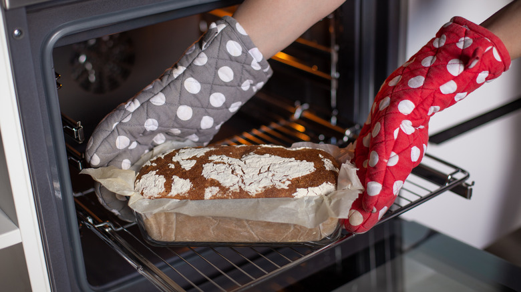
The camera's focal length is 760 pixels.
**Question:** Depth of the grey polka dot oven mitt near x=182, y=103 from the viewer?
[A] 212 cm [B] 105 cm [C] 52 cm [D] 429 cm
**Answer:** [B] 105 cm

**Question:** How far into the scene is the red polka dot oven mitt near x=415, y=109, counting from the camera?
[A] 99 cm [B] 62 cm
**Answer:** [A] 99 cm

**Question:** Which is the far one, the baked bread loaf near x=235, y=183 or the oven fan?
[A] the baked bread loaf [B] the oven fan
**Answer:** [B] the oven fan

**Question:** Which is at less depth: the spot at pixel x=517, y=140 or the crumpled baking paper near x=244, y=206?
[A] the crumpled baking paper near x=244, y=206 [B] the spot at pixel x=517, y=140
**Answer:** [A] the crumpled baking paper near x=244, y=206

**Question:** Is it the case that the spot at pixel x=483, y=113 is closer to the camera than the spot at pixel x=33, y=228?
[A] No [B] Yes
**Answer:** [A] No

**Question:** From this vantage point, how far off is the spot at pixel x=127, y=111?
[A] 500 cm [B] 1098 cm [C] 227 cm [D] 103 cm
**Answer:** [D] 103 cm

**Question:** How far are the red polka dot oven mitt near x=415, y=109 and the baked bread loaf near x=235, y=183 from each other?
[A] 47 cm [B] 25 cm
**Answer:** [B] 25 cm

